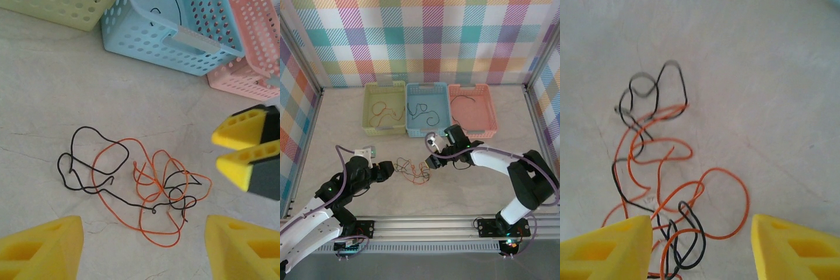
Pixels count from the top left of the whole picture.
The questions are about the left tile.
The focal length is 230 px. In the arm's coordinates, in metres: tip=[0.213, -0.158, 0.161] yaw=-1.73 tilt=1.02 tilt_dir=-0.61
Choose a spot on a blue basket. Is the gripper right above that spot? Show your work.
Blue basket: pixel (150, 38)
Going straight down, the gripper lands at: (48, 236)
Error right in the picture ≈ 0.072 m
Error up in the picture ≈ 0.227 m
Picture right, in the arm's axes = (cos(yaw), sin(yaw)) = (cos(-1.73), sin(-1.73)) = (-0.159, -0.987)
Picture up, in the arm's axes = (-sin(yaw), cos(yaw)) = (0.987, -0.159)
Move = error right × picture right + error up × picture up = 0.072 × (-0.159, -0.987) + 0.227 × (0.987, -0.159) = (0.213, -0.107) m
Target = tip + move = (0.213, -0.158) + (0.213, -0.107) = (0.426, -0.265) m
Distance to move = √(0.213² + (-0.107)²) = 0.238 m
Lined up (within 0.02 m)? 0.238 ≥ 0.02, so no
